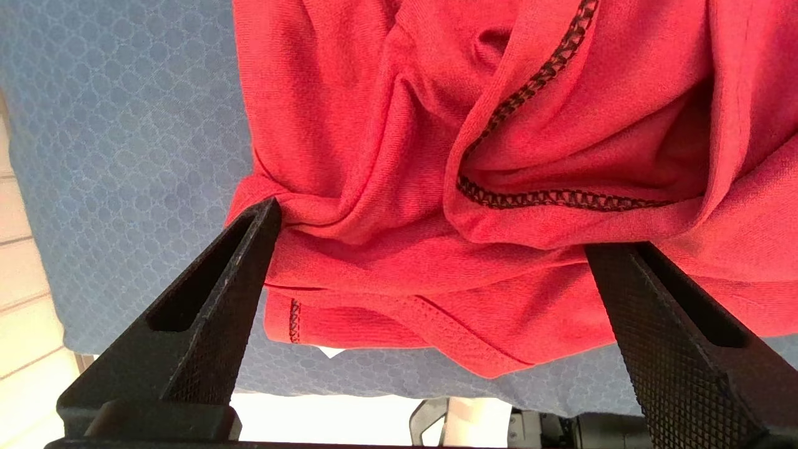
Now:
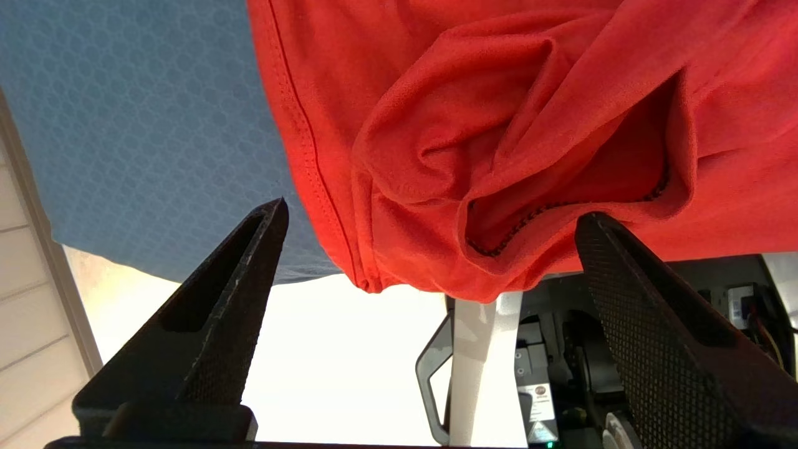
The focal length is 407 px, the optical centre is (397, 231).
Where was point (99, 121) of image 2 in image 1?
[116, 277]
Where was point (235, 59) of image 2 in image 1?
hidden
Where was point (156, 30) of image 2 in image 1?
[178, 215]
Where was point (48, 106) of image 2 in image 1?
[67, 254]
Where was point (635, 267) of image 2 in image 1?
on the gripper
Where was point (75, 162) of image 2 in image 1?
[89, 301]
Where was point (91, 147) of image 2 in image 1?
[107, 294]
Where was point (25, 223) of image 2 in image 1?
[30, 234]
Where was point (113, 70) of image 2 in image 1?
[133, 241]
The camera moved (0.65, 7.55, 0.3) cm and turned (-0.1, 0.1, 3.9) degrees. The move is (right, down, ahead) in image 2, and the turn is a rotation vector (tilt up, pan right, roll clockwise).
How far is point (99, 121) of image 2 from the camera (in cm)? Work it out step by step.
In image 1: (116, 277)
Lens distortion: small
With the camera's turn undone = (116, 277) rotated by (0.1, -0.1, -3.9) degrees = (119, 295)
Parallax in y = 295 - 121 = 174 px
Pixels from centre = 295 - 231 = 64 px
Depth = (focal length * move down - pixels from centre * move ahead) / parallax = (407 * 7.55 - 64 * 0.3) / 174 = (3072.85 - 19.2) / 174 = 3053.65 / 174 = 17.5 cm
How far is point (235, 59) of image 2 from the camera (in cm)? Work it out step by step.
In image 1: hidden, so can't triangulate
Estimated depth ~ 15.0 cm
